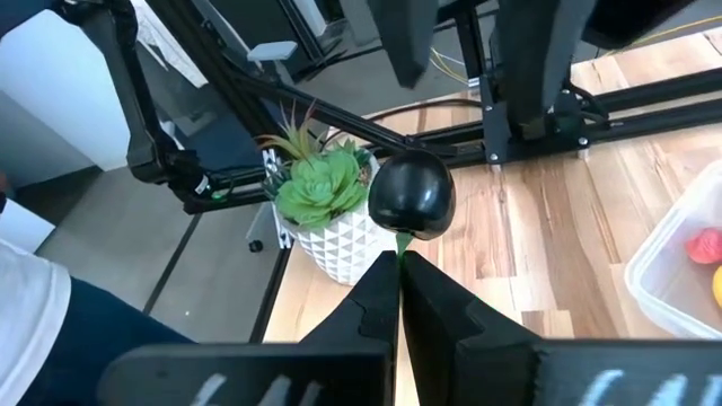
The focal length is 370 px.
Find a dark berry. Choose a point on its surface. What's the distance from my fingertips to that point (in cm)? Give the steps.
Where the fingertips would meet: pixel (403, 265), depth ~ 10.9 cm
Dark berry: pixel (412, 195), depth ~ 10.5 cm
Ahead = object depth - fingertip depth = 10.5 - 10.9 = -0.4 cm
Right of the fingertips ~ 0.2 cm
Down from the fingertips ~ -2.1 cm
Total distance = sqrt(ahead**2 + right**2 + down**2) = sqrt((-0.4)**2 + 0.2**2 + (-2.1)**2) = 2.1 cm
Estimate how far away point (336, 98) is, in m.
2.530
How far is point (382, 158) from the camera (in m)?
0.598
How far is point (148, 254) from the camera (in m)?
2.320
